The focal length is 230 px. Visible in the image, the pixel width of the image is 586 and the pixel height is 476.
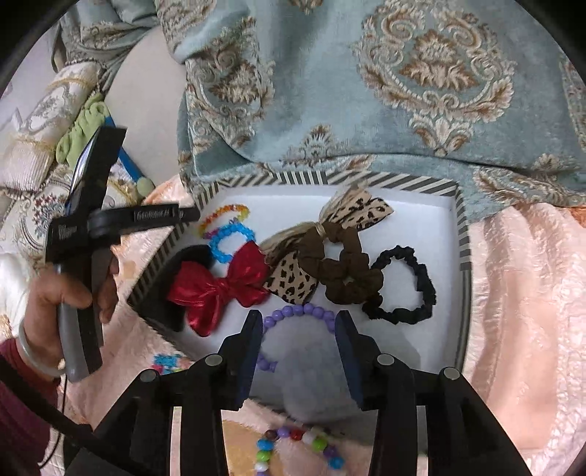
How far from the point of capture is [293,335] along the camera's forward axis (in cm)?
17.4

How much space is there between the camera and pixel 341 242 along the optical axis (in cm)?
19.6

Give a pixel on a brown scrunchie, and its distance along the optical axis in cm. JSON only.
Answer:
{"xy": [329, 249], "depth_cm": 20.6}

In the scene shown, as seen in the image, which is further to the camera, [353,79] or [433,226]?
[353,79]

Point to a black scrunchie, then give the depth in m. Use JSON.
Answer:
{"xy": [406, 285], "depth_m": 0.168}

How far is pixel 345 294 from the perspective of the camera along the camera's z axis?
0.548 ft

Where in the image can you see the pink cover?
(520, 310)

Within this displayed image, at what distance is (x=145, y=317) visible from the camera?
0.640 feet

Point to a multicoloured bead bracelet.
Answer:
(293, 446)

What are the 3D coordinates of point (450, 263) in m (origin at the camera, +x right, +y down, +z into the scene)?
(0.133, 0.003, 0.161)

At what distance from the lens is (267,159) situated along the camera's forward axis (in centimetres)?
34.1

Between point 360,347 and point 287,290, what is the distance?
0.385 ft

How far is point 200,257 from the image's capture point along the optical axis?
0.24 metres

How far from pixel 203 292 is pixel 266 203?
0.497ft

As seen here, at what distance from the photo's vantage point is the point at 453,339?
0.12 m

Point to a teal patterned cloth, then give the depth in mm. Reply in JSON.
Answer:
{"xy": [367, 90], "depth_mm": 215}

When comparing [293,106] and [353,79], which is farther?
[293,106]

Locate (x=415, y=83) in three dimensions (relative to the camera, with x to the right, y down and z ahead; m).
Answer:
(0.145, -0.214, 0.181)

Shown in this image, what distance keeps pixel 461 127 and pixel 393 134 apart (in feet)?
0.31

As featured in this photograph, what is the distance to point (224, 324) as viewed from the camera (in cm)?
20.0

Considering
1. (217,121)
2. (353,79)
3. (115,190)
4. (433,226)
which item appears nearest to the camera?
(433,226)

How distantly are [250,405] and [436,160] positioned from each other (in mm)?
325

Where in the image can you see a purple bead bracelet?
[299, 312]
